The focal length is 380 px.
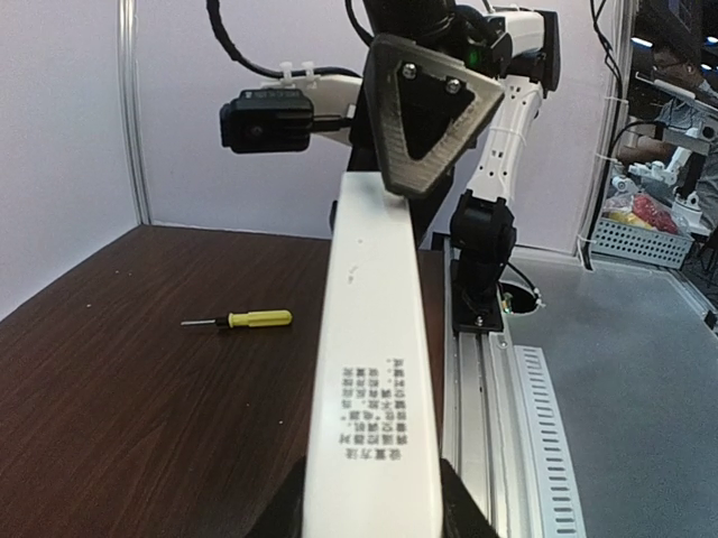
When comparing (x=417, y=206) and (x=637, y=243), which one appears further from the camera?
(x=637, y=243)

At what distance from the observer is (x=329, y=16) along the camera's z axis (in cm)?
57.8

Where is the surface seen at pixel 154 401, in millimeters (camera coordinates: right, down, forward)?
(-229, 131, 346)

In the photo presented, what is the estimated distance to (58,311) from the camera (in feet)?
1.545

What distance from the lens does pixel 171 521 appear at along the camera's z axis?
0.769 ft

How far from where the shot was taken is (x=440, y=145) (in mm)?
139

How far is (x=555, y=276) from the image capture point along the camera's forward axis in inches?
24.53

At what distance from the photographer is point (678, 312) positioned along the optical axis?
0.522 metres

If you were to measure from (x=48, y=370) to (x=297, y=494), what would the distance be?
19.51 inches

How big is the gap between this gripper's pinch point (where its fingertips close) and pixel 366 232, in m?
0.079

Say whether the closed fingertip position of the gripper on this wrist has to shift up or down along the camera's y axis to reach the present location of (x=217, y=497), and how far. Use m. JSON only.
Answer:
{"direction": "down", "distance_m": 0.128}

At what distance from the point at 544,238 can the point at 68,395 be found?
82.0 centimetres

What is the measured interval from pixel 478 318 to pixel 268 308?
0.286m

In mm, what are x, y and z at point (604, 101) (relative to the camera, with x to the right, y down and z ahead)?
(435, -329, 552)

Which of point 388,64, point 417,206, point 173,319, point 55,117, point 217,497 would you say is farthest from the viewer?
point 55,117

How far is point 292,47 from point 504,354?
0.642 m

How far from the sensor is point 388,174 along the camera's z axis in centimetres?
13.2

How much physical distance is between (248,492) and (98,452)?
0.536ft

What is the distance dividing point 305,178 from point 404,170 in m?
0.639

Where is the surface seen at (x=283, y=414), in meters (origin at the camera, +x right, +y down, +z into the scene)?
(-0.084, 0.133, 0.352)

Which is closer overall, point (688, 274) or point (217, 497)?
point (217, 497)

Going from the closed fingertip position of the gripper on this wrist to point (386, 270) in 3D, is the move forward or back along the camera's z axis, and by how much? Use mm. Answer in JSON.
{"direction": "forward", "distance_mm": 23}

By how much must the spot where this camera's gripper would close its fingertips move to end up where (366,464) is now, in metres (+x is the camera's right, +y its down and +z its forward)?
(-0.002, -0.014, -0.020)

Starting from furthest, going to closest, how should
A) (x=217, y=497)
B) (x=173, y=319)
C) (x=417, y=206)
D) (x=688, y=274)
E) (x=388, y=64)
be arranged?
(x=688, y=274) > (x=173, y=319) > (x=217, y=497) > (x=417, y=206) > (x=388, y=64)

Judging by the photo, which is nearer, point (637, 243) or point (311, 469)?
point (311, 469)

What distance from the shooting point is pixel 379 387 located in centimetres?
8.7

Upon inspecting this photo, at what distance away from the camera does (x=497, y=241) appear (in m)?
0.463
